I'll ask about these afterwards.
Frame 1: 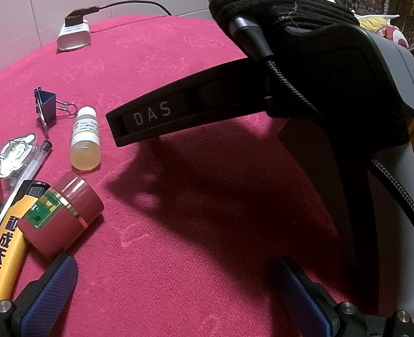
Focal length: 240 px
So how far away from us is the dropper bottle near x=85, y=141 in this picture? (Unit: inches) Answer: 5.1 inches
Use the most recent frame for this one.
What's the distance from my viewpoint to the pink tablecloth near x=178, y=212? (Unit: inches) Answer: 5.0 inches
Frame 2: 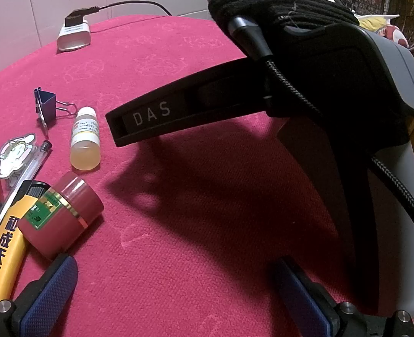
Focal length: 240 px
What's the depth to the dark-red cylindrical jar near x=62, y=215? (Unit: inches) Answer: 3.5 inches
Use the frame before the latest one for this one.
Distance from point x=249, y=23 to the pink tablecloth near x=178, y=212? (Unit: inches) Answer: 3.9 inches
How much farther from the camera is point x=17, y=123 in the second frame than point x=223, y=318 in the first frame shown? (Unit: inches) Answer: 3.1 inches
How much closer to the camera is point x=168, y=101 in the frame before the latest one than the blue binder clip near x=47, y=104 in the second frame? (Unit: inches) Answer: 2.5 inches
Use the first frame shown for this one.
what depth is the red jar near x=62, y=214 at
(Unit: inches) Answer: 3.5 inches
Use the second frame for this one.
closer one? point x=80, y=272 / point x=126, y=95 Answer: point x=80, y=272
